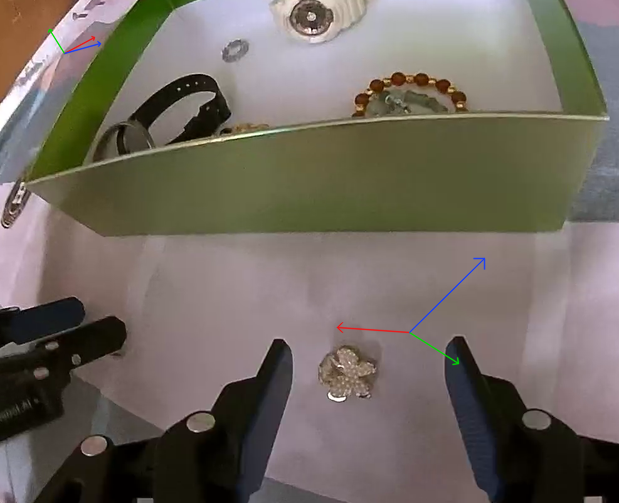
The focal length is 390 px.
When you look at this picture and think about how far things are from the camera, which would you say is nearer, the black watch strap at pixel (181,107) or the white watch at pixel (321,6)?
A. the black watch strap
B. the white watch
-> B
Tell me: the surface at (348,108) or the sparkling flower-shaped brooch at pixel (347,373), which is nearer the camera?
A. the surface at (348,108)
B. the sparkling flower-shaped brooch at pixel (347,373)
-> B
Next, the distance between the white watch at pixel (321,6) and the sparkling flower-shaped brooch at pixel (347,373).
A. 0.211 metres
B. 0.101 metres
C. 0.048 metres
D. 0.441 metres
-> A
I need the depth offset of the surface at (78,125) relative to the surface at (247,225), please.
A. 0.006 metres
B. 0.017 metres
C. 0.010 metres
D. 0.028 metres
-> D
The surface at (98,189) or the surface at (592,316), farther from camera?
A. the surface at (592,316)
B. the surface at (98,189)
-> B
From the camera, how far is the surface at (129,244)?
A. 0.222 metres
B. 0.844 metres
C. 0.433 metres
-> A
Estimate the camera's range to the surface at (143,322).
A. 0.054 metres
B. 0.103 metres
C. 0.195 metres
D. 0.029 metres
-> C
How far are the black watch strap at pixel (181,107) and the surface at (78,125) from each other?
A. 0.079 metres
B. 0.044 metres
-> A
